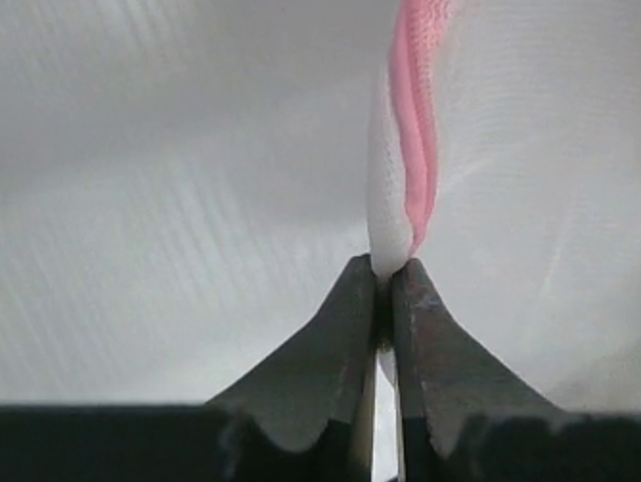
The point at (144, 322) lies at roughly 24 cm from the camera.
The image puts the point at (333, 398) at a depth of 8 cm.
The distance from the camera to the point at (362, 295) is 12 cm.
